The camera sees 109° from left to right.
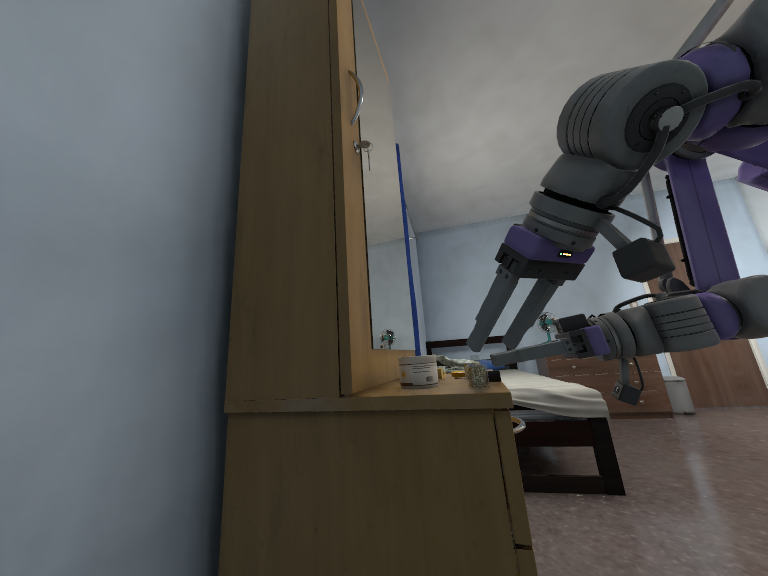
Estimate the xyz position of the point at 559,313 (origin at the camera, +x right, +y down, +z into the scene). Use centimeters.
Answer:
(236.9, 34.4, 373.6)

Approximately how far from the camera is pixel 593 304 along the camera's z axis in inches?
144.09

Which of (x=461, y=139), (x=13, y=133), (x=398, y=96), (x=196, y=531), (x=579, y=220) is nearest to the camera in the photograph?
(x=579, y=220)

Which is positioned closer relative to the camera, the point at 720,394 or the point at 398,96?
the point at 398,96

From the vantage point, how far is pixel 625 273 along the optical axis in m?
0.201

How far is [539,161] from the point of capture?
299.5 cm

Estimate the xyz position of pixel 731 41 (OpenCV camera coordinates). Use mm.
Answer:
(242, -172, 193)

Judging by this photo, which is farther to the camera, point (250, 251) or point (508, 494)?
point (250, 251)

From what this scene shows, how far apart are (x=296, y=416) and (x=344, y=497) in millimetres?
126

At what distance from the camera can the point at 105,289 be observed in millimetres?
344

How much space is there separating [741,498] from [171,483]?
8.067 ft

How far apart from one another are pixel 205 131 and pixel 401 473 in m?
0.674

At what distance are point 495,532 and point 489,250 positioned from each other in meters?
4.196

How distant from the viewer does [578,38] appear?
181.7cm

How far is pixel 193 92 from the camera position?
0.516 metres

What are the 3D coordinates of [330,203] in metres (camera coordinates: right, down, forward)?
(-0.091, -0.144, 0.472)

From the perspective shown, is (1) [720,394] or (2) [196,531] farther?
(1) [720,394]

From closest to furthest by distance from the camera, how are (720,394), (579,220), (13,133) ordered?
(579,220)
(13,133)
(720,394)

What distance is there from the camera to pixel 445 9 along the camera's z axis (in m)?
1.613

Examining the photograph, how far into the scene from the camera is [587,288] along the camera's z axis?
371.9cm

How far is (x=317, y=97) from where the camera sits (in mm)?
537

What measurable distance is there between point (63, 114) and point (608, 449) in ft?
7.641

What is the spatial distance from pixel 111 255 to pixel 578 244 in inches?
20.98
